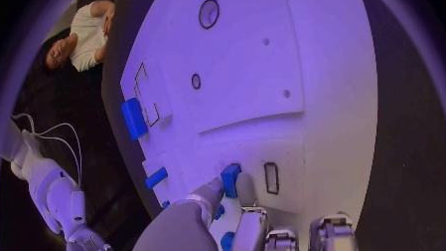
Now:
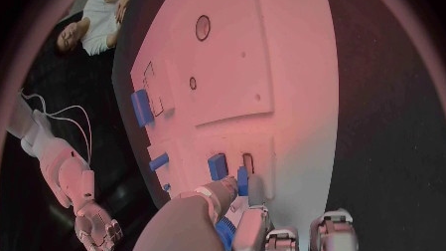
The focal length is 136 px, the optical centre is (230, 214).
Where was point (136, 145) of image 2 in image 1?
[130, 162]
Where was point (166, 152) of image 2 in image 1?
[164, 166]
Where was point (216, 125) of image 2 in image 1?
[226, 130]
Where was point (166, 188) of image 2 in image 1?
[165, 206]
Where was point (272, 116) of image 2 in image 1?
[302, 116]
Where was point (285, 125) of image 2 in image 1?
[318, 128]
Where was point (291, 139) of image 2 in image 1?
[324, 144]
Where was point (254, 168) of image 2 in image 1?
[279, 180]
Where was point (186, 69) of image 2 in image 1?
[187, 65]
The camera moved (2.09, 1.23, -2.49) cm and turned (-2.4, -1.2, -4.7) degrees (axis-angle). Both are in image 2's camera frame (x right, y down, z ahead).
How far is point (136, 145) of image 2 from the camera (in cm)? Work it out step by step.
Match in image 1: (130, 162)
Lens distortion: too large to triangulate
Estimated depth ≈ 42.6 cm
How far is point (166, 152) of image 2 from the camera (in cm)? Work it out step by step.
Match in image 1: (164, 166)
Lens distortion: too large to triangulate
Estimated depth ≈ 23.7 cm
